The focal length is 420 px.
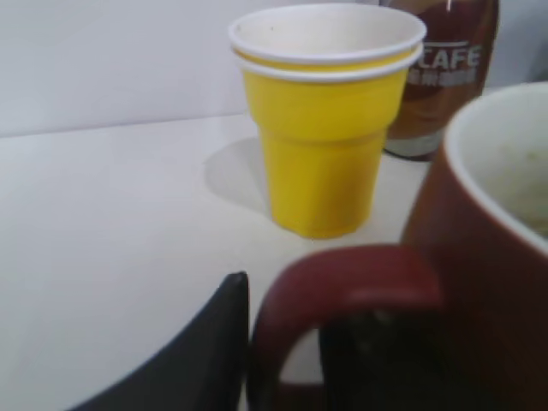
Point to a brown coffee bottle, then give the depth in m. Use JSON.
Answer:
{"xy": [445, 77], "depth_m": 0.205}

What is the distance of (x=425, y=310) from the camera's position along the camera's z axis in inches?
2.98

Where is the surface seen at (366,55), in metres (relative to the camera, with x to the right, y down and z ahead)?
(0.028, -0.042, 0.129)

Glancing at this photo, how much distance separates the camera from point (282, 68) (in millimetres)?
134

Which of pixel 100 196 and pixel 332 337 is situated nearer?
pixel 332 337

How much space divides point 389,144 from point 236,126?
0.335ft

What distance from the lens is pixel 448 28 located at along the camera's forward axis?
0.194m

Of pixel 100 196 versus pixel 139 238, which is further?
pixel 100 196

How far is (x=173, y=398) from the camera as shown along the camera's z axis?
63 millimetres

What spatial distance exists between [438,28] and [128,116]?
200 millimetres

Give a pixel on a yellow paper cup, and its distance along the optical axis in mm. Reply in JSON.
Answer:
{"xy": [325, 129], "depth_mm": 148}

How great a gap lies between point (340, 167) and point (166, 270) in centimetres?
8.2

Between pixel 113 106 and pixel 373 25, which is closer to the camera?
pixel 373 25

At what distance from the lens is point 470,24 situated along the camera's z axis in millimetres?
194

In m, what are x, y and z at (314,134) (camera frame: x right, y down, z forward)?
(0.014, -0.020, 0.150)

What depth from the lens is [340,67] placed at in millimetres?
131

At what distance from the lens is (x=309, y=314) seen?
0.078m

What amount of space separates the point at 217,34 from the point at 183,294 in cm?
17.3

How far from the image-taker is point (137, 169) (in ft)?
0.793
